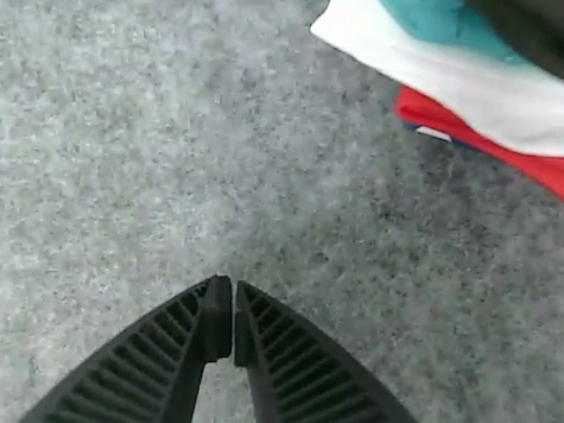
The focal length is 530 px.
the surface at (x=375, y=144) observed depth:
14.3 cm
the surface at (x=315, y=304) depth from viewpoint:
14.0 cm
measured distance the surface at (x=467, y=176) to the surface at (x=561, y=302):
3.9 cm
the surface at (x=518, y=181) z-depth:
14.2 cm
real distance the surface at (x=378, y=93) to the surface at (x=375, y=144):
1.4 cm
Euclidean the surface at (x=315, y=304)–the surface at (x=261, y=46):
7.1 cm
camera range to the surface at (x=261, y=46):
14.6 cm
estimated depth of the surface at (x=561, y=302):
13.9 cm
